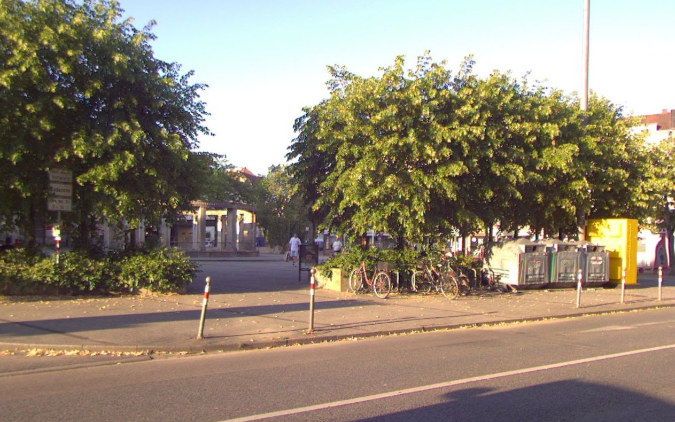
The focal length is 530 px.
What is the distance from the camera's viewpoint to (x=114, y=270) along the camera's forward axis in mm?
13109

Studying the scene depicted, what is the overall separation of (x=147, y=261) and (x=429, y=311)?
288 inches

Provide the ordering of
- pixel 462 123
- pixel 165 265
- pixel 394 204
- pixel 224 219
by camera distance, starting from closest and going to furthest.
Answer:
1. pixel 165 265
2. pixel 394 204
3. pixel 462 123
4. pixel 224 219

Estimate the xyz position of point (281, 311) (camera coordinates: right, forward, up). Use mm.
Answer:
(-1186, 11007, -2046)

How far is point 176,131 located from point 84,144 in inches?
89.9

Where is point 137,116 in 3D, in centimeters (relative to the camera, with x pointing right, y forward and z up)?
(-518, 1339, 236)

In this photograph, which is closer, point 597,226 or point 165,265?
point 165,265

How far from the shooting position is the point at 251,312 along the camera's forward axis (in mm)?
10831

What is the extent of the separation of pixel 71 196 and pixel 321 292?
7088 millimetres

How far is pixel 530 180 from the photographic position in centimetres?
1832

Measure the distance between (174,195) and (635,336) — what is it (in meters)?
10.3

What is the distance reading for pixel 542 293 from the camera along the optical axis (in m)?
15.7

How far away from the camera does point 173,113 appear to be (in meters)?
15.0

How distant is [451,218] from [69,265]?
1148 centimetres

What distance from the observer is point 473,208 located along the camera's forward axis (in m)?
17.9

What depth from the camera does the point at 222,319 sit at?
9840 millimetres

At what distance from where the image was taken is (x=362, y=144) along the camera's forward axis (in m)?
15.4

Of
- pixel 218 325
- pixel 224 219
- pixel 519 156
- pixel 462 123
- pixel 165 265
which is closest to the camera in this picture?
pixel 218 325

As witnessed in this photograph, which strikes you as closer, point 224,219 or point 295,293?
point 295,293

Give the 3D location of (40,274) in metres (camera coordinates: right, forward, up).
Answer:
(-7.35, 12.47, -1.52)

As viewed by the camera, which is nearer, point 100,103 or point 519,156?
point 100,103

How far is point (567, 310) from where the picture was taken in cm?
1283

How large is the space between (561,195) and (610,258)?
10.8 ft
